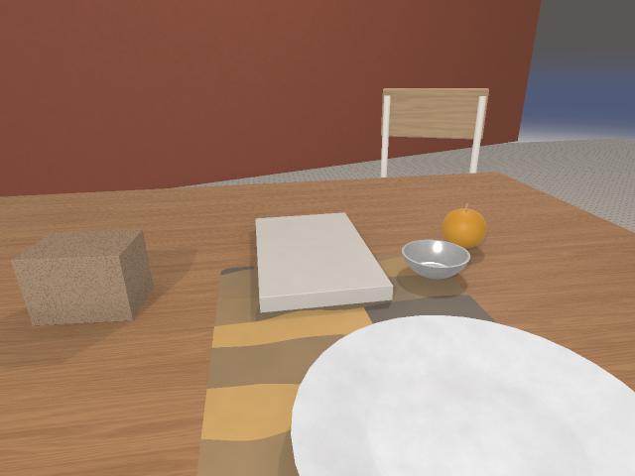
3D dist the box at column 316, row 264 to the bowl at column 436, row 257 - 171mm
farther item, point column 191, row 293 vs point column 629, row 426 - point column 191, row 293
Euclidean point column 400, row 347–point column 359, row 265 - 158mm
the bowl at column 436, row 257 or point column 262, row 308 farther away - the bowl at column 436, row 257
the box at column 316, row 264 z distance from camera - 534mm
point column 400, row 347 z distance from camera - 388mm
point column 625, row 399 depth value - 315mm
